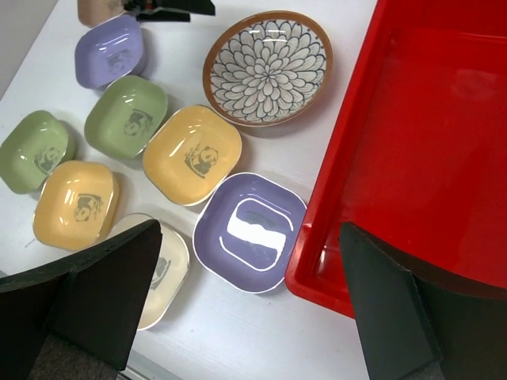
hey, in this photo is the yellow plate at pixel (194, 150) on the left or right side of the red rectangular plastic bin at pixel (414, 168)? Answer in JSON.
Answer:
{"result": "left"}
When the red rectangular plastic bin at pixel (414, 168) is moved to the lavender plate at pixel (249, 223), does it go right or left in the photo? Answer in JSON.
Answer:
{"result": "left"}
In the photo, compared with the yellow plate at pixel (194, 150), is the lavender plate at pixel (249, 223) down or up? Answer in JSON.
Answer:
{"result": "down"}
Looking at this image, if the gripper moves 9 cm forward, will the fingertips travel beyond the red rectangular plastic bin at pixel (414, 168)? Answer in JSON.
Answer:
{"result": false}
